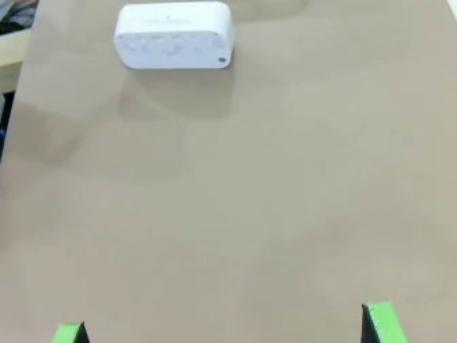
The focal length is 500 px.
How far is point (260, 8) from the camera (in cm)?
62.9
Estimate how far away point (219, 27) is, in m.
0.531
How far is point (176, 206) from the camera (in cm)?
51.3
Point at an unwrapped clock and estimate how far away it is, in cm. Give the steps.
Location: (173, 34)
Edge pixels: (114, 35), (233, 35)
Size in pixels = 233 − 114 = 119 px
Actual size ≈ 13.6 cm
Depth = focal length × actual size ÷ size in pixels = 500 × 13.6 ÷ 119 = 57.1 cm
